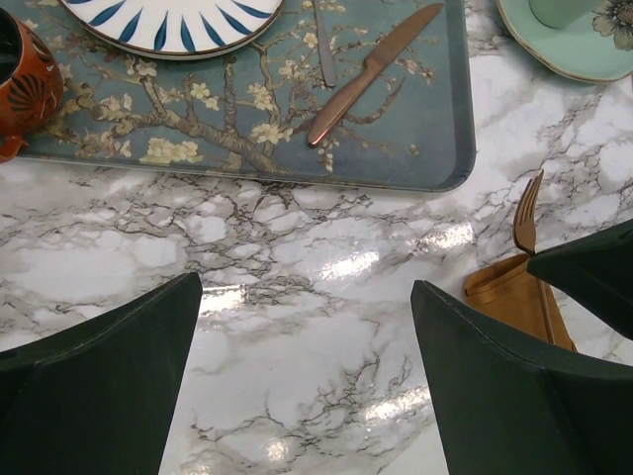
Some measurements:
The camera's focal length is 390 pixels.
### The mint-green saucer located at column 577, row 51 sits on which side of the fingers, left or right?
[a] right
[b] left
[a] right

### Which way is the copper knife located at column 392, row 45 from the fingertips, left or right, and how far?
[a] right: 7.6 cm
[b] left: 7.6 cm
[a] right: 7.6 cm

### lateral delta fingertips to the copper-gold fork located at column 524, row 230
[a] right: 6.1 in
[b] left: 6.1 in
[a] right: 6.1 in

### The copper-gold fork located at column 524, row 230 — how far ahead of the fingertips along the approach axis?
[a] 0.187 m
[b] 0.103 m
[b] 0.103 m

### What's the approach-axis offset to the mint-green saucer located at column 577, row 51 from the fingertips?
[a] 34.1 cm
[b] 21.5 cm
[a] 34.1 cm

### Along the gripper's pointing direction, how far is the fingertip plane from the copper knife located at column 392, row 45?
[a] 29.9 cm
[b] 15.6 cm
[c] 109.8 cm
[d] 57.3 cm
[a] 29.9 cm

